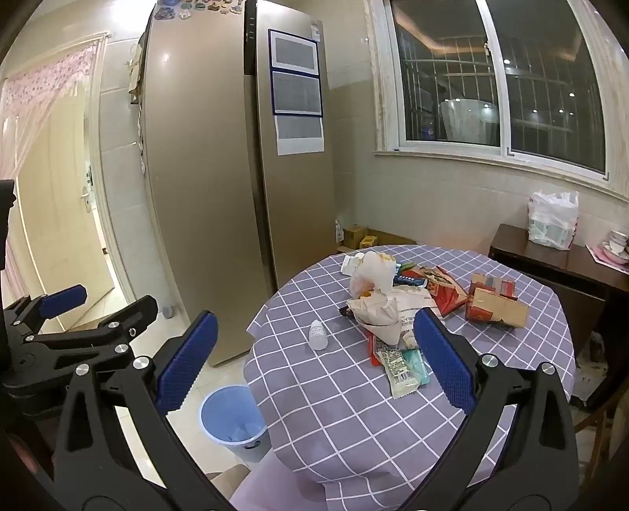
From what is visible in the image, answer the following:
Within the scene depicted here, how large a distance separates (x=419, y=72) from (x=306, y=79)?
80.7 cm

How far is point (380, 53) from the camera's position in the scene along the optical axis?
114.5 centimetres

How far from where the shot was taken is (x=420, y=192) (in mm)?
1302

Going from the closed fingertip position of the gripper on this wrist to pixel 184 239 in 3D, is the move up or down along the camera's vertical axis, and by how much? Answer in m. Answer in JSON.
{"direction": "up", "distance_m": 0.046}

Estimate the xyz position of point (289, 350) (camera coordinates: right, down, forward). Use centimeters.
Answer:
(-3.6, 14.6, 30.3)

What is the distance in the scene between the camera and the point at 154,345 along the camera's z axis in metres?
1.131

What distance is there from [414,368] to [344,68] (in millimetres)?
1777

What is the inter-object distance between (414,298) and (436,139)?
1.332 meters

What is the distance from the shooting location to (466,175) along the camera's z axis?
1.060 meters

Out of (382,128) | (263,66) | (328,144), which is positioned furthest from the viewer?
(382,128)

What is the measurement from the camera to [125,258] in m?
1.222

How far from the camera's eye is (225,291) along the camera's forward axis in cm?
98.7

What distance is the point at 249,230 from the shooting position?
1001 millimetres

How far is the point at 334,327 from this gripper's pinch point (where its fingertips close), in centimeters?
23.8

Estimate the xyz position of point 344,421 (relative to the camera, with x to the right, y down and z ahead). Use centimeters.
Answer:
(2.9, 18.3, 19.8)

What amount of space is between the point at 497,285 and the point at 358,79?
5.031ft

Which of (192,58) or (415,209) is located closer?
(192,58)

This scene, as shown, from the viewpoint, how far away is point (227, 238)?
36.99 inches

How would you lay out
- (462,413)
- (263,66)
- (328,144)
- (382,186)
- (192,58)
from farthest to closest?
(382,186) → (328,144) → (263,66) → (192,58) → (462,413)

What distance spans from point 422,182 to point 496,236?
59.7 centimetres

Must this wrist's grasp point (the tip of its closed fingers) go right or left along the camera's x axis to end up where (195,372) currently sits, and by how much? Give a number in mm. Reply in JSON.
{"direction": "left", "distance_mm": 50}

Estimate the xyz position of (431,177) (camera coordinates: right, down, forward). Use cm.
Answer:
(64.7, -36.4, 122.6)

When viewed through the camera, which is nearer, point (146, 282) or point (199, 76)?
point (199, 76)

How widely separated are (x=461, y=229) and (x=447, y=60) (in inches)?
41.82

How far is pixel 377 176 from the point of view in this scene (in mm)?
1497

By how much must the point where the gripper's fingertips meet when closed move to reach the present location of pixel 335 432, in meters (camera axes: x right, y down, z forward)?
(0.018, 0.153, 0.057)

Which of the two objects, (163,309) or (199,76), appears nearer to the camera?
(199,76)
